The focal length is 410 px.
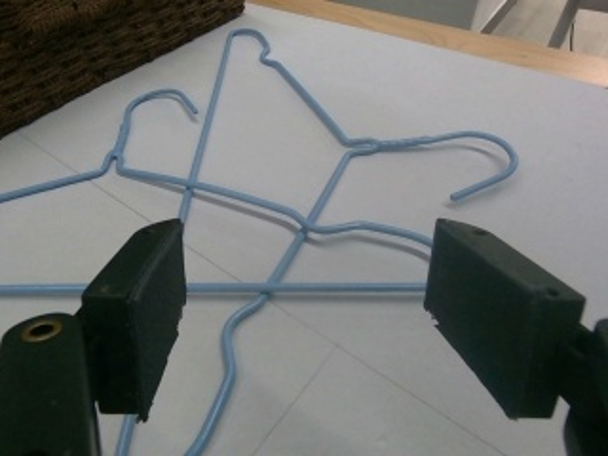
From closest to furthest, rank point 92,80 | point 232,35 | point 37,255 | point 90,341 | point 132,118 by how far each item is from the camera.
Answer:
1. point 90,341
2. point 37,255
3. point 132,118
4. point 92,80
5. point 232,35

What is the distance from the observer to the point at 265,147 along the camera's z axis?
0.283m

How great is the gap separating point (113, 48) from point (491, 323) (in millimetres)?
366

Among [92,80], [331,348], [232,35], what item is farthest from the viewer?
[232,35]

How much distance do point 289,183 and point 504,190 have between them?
12.7 centimetres

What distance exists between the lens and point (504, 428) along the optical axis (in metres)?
0.162

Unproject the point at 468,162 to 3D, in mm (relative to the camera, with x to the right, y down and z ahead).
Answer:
(103, -42, 271)

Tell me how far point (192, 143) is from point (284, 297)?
5.66 inches

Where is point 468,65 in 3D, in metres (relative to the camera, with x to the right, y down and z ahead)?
(0.136, -0.135, 0.355)

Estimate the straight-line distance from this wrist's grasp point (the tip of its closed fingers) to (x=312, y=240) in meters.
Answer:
0.113

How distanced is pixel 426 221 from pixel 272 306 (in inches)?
3.95

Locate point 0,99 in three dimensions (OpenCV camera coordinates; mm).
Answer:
(-221, -94, 281)

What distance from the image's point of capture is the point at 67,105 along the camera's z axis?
0.322 m

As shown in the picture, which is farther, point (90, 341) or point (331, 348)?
point (331, 348)

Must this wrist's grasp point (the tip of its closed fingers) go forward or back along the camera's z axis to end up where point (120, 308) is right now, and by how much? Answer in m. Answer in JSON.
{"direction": "back", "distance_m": 0.047}

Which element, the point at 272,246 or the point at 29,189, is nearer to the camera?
the point at 272,246

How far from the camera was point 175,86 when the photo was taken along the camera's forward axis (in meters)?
0.341

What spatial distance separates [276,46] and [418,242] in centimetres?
25.7

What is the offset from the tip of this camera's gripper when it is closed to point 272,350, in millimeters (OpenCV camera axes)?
(-13, 48, 70)

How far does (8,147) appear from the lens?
0.284 m

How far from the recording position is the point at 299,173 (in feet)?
0.865

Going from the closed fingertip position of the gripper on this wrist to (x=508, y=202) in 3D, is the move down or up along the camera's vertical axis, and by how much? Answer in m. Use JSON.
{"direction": "up", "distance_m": 0.021}

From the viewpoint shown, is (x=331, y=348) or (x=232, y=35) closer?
(x=331, y=348)

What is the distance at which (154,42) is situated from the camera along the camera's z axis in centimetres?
36.6

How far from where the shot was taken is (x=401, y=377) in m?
0.175

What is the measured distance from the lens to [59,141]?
289 millimetres
